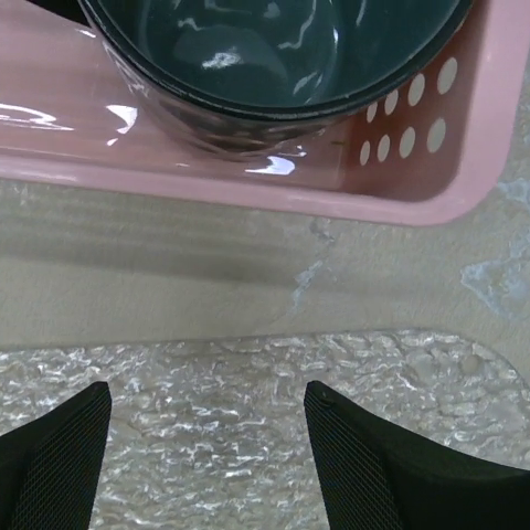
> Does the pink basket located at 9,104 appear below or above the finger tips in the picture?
Above.
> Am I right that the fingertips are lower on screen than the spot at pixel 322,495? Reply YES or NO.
NO.
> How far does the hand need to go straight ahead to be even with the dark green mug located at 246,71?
4.0 in.
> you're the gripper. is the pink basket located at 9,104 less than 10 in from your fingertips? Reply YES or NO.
YES.
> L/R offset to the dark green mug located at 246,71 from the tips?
0.6 in right.
